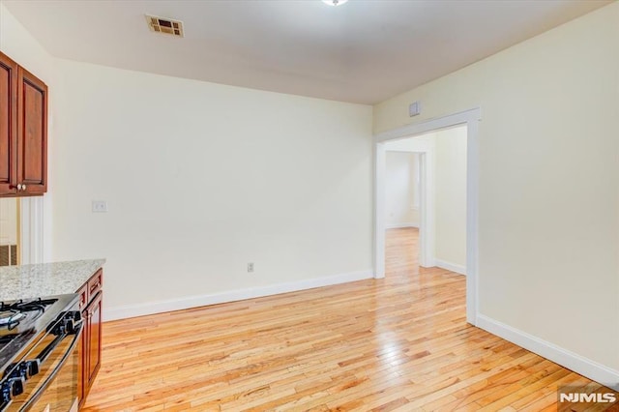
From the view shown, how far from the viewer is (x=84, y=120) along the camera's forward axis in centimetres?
310

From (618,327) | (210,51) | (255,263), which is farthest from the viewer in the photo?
(255,263)

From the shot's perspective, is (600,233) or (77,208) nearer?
(600,233)

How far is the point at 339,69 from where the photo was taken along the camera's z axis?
10.5 ft

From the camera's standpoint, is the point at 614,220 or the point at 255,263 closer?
the point at 614,220

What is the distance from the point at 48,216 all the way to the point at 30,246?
0.36 metres

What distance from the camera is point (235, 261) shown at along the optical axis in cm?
382

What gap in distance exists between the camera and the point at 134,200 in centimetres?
331

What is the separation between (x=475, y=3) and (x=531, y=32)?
31.4 inches

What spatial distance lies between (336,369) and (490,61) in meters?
3.20

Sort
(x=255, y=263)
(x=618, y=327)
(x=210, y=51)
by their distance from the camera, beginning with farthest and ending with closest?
(x=255, y=263) → (x=210, y=51) → (x=618, y=327)

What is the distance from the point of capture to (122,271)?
3279mm

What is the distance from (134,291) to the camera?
3338mm

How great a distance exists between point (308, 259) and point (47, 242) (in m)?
2.95

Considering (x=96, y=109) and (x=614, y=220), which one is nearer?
(x=614, y=220)

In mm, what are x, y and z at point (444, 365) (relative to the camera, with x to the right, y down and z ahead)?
(1108, 1307, 2412)

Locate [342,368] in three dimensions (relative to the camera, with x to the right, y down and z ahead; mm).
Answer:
(270, 1317, 2373)

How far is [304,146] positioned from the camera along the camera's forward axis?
4.22m

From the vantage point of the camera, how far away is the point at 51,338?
1.25 metres

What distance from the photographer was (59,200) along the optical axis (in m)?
3.02

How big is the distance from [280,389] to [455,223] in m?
4.22

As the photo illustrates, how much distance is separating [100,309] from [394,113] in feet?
13.1

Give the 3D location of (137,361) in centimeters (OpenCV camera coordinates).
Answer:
(-145, 131, 248)
